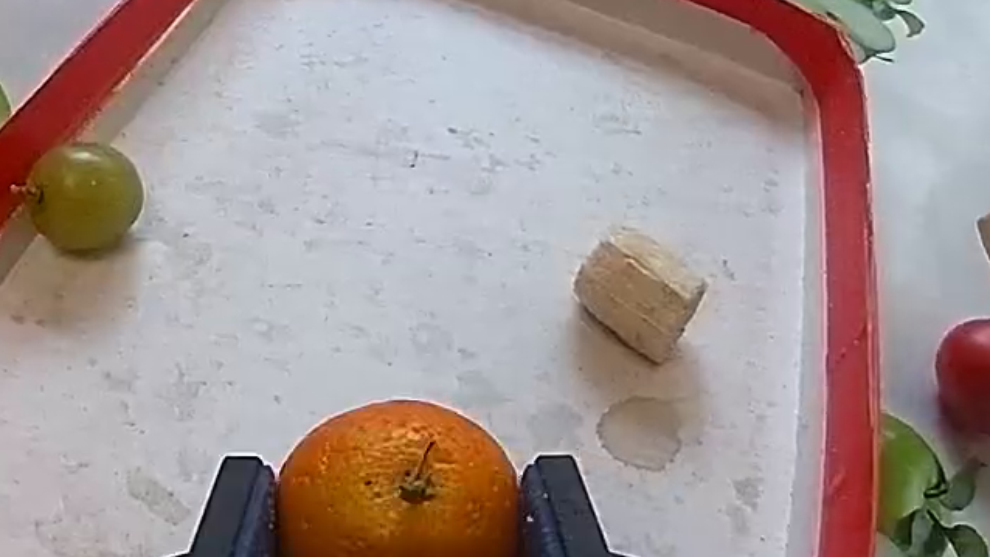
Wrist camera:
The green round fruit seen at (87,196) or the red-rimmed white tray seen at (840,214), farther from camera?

the red-rimmed white tray

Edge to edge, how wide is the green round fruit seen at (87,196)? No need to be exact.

3 centimeters

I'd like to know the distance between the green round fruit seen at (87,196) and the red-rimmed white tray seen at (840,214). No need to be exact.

20 centimeters

